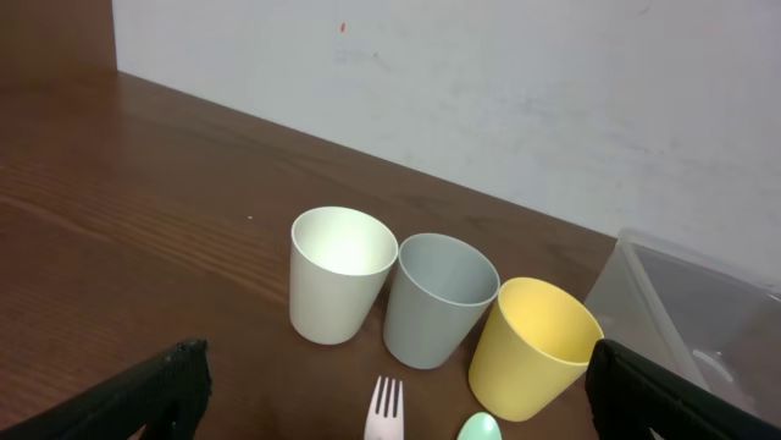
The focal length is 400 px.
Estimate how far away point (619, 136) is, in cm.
54.6
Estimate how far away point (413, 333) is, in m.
0.280
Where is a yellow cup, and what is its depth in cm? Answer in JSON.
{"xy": [519, 373], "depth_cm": 25.5}
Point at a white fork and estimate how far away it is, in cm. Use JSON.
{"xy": [383, 419], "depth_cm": 26.0}
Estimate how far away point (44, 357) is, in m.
0.237
